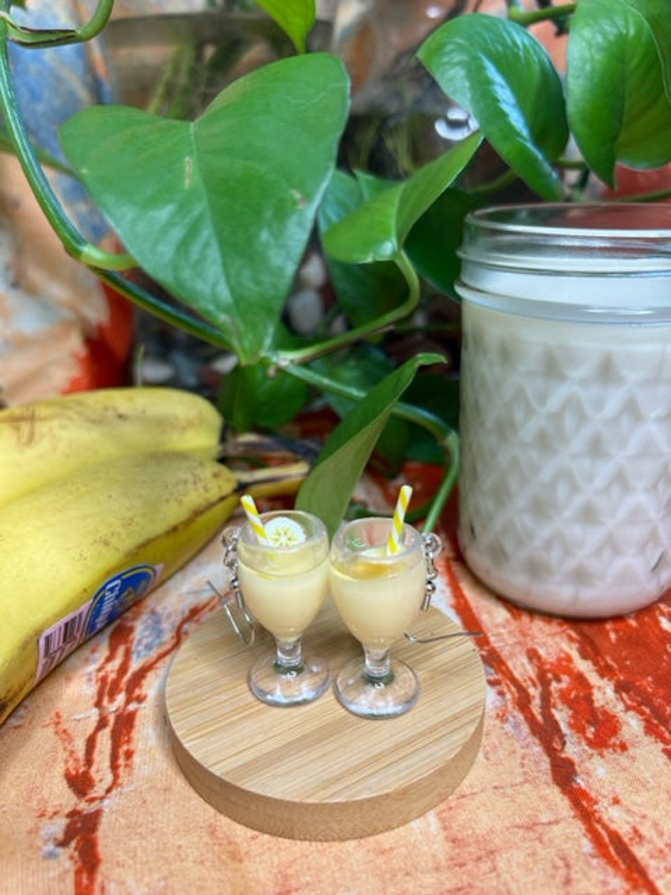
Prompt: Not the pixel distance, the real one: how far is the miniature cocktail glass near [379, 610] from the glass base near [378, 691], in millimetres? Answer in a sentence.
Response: The miniature cocktail glass near [379, 610] and the glass base near [378, 691] sit about 20 mm from each other.

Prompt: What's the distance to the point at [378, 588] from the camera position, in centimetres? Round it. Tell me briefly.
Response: The depth of the point at [378, 588] is 20 cm.

